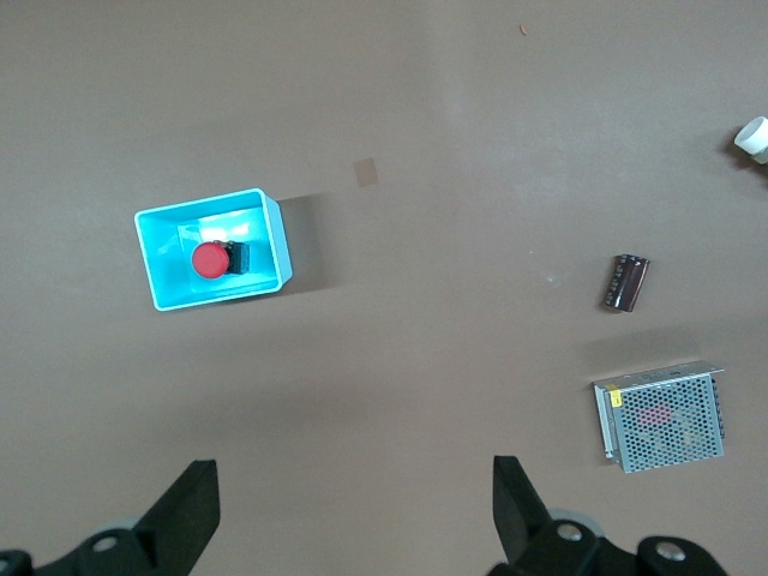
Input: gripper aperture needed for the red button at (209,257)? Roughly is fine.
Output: 4 cm
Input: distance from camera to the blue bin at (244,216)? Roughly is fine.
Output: 56 cm
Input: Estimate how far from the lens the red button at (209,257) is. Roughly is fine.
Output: 48 cm
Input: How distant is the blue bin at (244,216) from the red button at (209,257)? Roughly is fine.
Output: 9 cm
